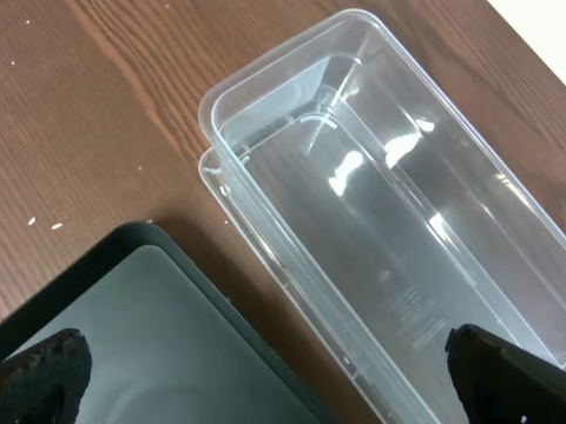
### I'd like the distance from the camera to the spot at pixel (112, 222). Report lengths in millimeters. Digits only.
285

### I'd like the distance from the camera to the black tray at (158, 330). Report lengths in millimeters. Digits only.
270

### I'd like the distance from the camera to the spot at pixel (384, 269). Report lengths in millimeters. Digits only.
309

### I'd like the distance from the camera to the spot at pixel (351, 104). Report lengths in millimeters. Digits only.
338

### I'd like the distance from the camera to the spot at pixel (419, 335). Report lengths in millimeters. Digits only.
300

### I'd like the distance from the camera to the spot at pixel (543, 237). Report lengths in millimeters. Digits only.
339

